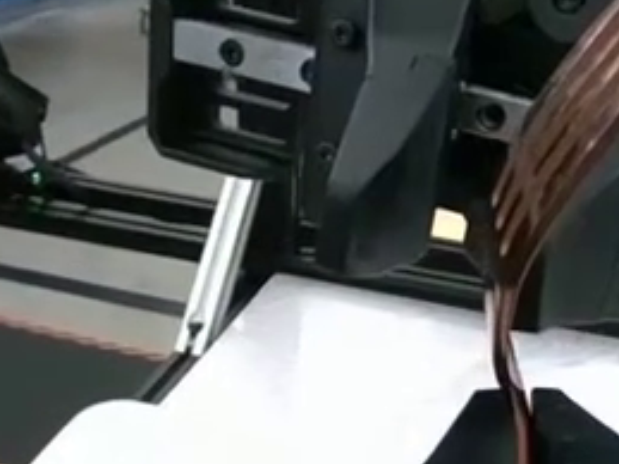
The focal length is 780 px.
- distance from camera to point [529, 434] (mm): 87
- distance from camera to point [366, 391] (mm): 466
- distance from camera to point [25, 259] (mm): 2359
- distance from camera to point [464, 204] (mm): 161
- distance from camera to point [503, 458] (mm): 78
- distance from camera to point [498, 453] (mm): 80
